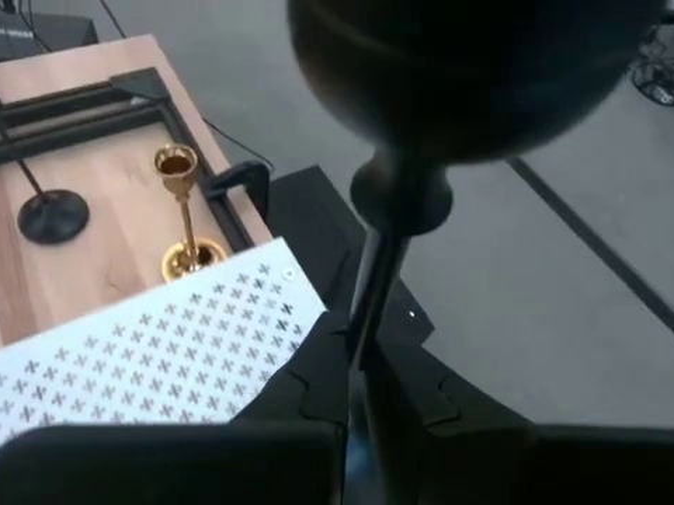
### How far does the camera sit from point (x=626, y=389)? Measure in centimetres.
140.6 centimetres

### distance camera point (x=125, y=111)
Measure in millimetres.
545 millimetres

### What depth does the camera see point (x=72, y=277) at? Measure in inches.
17.2 inches

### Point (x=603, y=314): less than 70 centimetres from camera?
no

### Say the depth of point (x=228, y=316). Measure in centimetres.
27.7 centimetres

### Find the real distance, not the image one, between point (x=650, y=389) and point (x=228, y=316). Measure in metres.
1.571 metres

